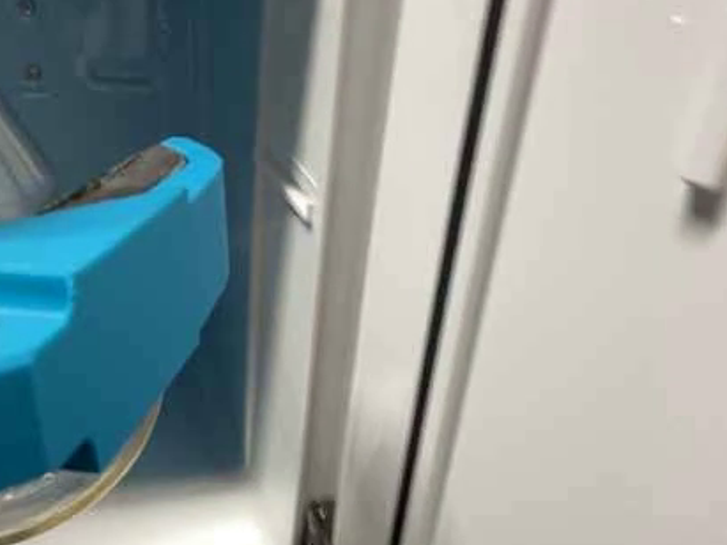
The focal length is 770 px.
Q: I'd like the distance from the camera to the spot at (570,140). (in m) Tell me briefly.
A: About 0.184 meters from the camera.
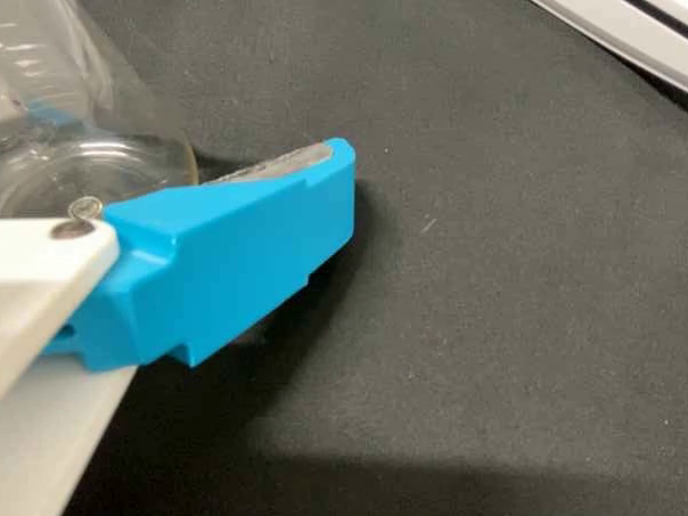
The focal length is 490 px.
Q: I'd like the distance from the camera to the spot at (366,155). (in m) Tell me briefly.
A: About 0.206 meters from the camera.
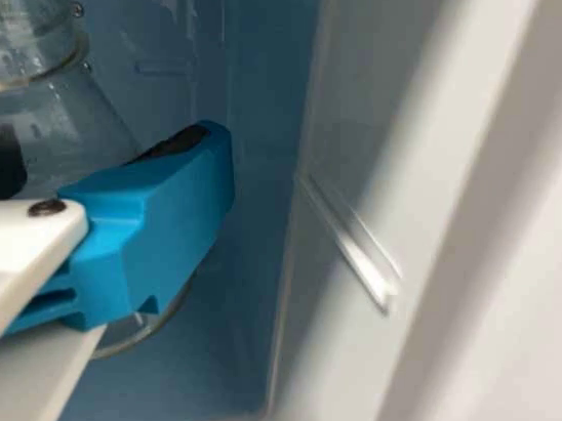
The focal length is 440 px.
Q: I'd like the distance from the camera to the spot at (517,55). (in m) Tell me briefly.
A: About 0.085 meters from the camera.
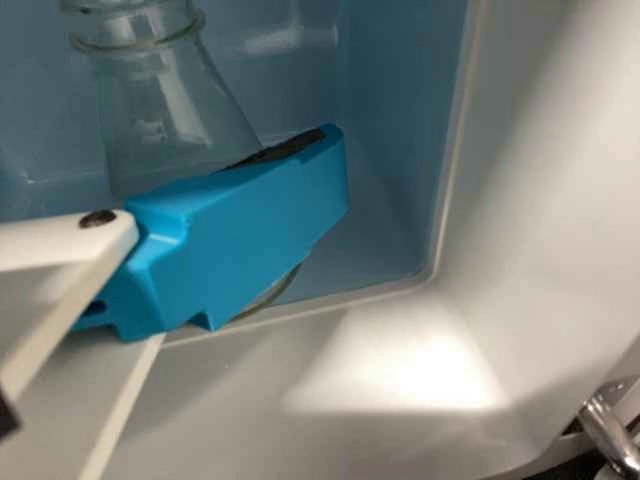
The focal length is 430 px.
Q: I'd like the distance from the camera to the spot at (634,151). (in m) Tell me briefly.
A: About 0.080 meters from the camera.
